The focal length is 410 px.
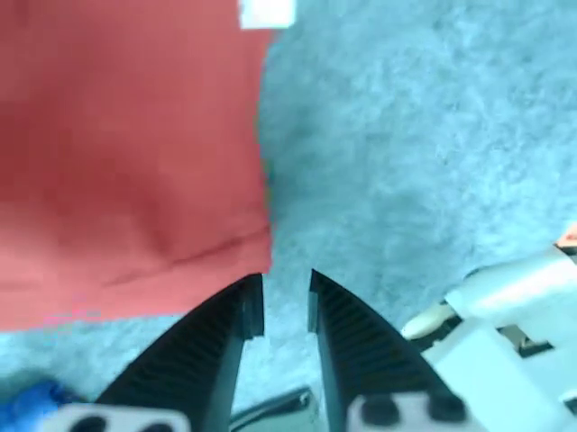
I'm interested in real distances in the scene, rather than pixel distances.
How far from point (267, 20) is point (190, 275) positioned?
8.2cm

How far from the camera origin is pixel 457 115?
0.431ft

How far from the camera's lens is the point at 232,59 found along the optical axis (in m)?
0.100

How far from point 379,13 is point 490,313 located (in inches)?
5.69

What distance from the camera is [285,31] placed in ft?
0.330

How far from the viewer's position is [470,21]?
11.4cm

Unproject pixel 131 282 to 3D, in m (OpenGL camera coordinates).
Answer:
(-0.050, -0.021, -0.132)

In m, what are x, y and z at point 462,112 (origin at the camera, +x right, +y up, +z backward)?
(0.056, 0.034, -0.131)

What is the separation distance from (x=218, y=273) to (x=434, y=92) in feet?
0.296

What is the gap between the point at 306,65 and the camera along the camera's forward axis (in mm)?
107

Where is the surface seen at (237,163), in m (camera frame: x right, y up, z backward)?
(-0.014, 0.016, -0.118)

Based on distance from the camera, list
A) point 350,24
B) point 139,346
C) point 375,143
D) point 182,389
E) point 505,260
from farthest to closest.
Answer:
point 505,260
point 139,346
point 375,143
point 350,24
point 182,389

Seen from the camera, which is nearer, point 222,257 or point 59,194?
point 59,194

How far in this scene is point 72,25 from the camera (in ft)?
0.282

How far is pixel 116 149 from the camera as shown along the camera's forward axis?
10.4cm

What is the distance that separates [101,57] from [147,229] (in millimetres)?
49

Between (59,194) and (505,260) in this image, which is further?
(505,260)

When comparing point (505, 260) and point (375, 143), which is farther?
point (505, 260)

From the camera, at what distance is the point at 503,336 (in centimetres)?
18.6

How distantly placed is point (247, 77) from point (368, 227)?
2.75 inches

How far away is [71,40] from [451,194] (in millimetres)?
125

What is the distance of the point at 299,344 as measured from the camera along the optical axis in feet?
0.583

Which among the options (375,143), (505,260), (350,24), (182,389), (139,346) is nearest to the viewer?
(182,389)
